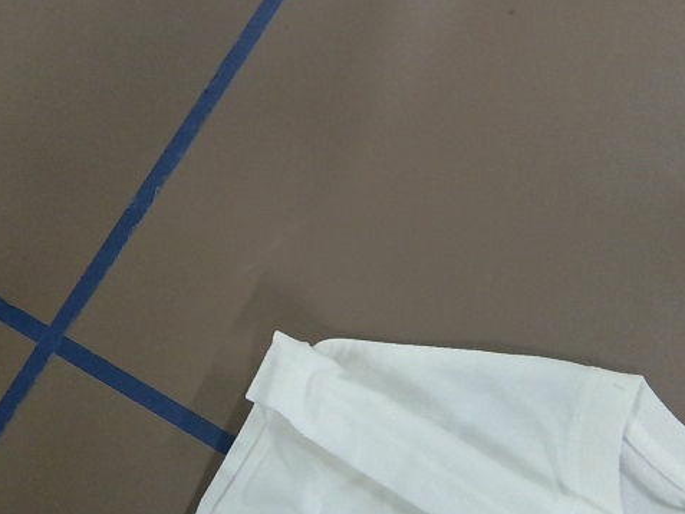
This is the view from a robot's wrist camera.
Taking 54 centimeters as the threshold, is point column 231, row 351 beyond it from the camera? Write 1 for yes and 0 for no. 0
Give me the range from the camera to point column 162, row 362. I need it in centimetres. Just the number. 33.1
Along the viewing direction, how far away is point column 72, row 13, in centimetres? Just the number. 36.0
